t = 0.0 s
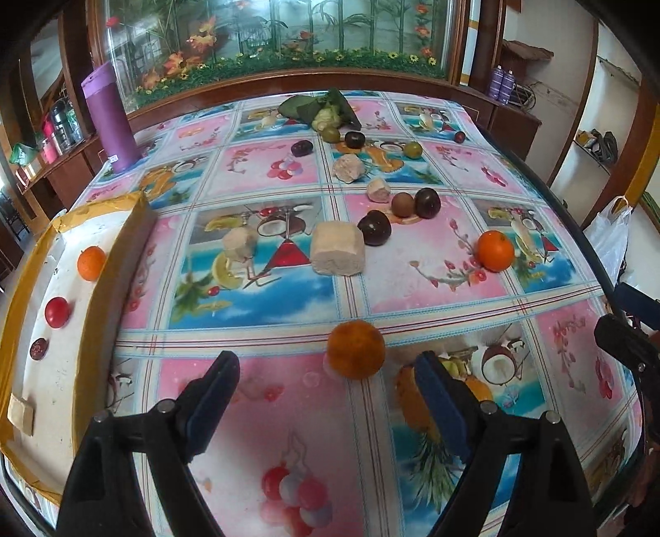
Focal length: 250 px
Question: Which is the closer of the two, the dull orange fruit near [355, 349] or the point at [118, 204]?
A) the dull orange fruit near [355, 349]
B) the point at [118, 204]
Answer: A

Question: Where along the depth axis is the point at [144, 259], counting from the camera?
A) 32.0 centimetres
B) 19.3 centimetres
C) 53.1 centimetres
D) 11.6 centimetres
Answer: B

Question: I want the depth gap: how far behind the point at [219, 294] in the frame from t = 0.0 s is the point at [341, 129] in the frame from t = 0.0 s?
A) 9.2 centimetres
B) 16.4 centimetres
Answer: B

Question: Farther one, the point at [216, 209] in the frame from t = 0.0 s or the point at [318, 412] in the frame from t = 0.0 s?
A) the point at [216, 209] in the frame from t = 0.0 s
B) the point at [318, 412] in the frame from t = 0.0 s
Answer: A

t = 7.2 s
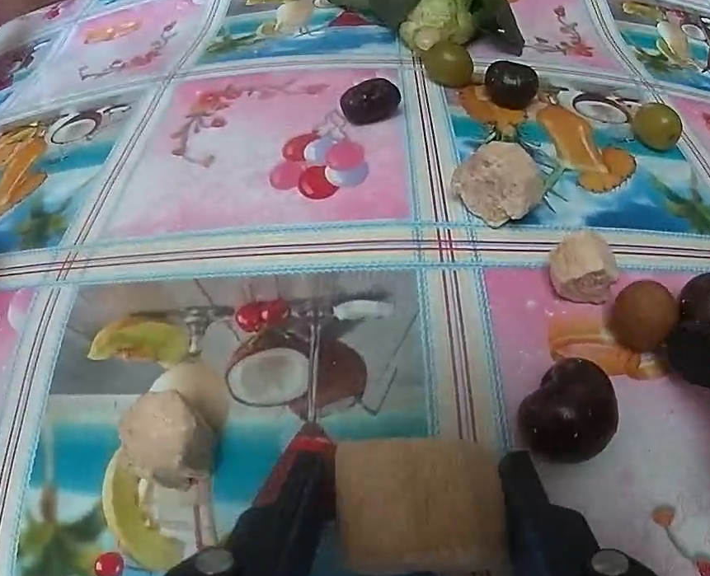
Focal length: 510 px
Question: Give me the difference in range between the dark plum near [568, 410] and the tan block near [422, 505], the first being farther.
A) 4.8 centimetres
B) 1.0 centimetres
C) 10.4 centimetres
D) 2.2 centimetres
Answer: D

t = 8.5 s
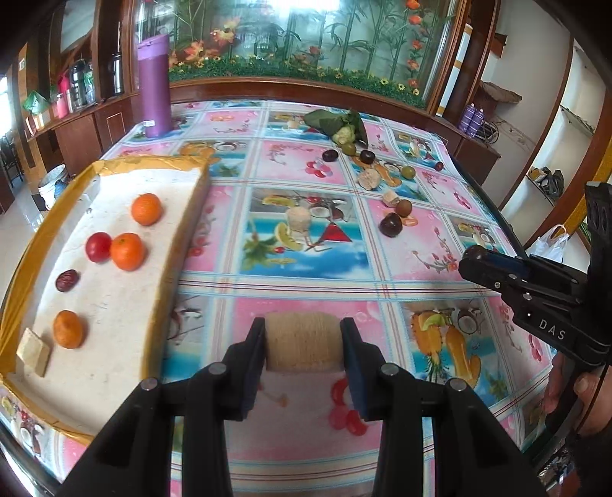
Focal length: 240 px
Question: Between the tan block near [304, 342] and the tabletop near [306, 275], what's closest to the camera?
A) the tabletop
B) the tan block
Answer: B

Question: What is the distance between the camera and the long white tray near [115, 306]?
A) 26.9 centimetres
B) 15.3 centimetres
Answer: B

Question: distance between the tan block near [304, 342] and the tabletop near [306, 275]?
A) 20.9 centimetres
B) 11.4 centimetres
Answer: B

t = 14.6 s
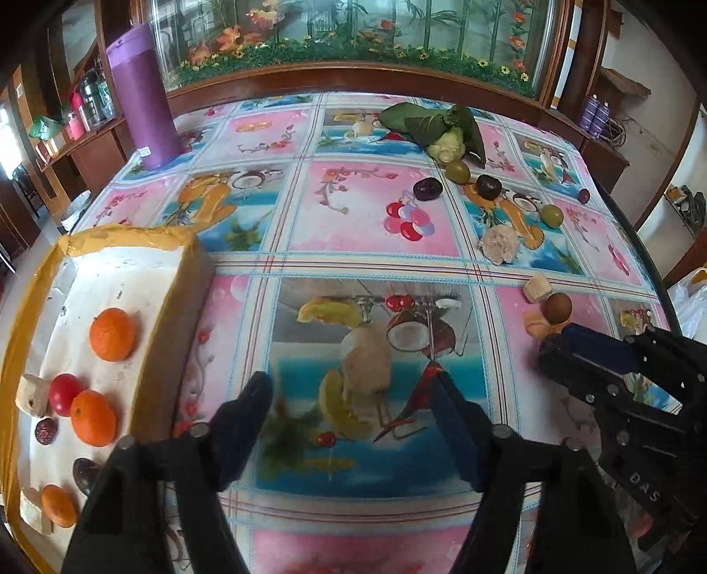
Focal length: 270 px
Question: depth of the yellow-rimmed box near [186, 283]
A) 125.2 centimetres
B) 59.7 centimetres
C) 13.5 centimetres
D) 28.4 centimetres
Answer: C

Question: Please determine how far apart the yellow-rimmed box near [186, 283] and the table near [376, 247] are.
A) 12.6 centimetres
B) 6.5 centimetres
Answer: A

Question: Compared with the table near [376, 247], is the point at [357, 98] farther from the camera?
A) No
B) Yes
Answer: B

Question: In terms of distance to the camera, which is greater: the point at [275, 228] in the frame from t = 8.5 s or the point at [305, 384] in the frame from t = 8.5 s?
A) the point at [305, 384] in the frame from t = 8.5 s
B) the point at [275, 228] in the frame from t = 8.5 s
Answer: B

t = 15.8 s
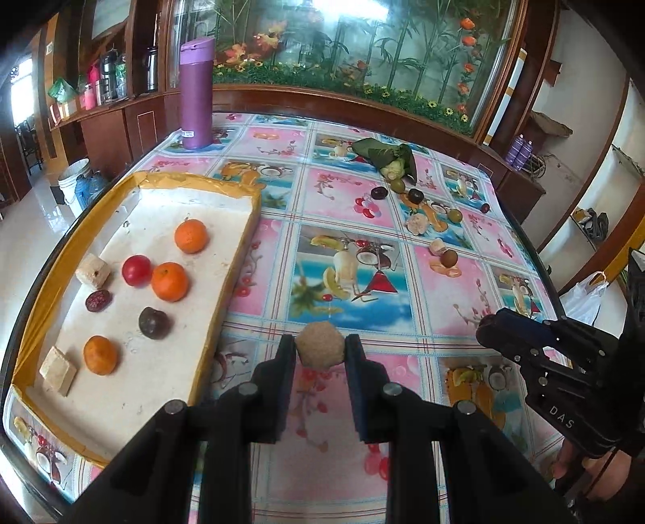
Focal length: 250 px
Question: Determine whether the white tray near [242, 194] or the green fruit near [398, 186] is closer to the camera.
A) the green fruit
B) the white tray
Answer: B

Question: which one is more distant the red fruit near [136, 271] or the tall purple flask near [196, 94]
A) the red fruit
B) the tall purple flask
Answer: B

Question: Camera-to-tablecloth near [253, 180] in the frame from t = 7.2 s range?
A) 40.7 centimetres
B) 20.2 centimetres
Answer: B

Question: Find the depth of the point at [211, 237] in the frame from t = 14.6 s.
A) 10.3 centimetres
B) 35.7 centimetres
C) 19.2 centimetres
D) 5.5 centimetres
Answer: C

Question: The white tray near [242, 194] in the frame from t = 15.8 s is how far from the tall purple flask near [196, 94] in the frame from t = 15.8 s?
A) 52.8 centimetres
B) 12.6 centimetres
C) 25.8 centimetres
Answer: C

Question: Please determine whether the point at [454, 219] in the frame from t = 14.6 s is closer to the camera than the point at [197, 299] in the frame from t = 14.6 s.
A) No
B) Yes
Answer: A

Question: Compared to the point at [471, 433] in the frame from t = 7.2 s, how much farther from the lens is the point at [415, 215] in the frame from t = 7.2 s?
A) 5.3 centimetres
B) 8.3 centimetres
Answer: A

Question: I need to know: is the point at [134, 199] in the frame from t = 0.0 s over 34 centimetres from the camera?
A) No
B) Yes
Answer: A

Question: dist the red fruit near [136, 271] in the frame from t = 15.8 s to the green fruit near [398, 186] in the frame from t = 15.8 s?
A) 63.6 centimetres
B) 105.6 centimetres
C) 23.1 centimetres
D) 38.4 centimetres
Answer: D

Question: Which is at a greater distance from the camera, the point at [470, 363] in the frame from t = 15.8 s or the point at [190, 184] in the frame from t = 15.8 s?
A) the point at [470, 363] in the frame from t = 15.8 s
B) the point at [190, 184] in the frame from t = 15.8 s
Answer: B

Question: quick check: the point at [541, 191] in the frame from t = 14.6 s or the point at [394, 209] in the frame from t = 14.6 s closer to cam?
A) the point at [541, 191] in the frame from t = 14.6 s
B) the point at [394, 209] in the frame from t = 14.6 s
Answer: B

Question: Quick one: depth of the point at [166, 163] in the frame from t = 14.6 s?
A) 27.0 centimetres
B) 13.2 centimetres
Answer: A

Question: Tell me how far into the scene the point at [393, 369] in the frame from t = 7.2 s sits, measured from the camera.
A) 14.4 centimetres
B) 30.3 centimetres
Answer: A

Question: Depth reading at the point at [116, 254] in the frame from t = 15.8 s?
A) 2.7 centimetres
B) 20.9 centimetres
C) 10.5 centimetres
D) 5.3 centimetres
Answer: B

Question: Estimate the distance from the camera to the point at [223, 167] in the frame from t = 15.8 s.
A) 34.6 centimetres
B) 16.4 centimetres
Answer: A

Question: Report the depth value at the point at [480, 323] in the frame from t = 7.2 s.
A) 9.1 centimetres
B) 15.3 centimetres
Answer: B

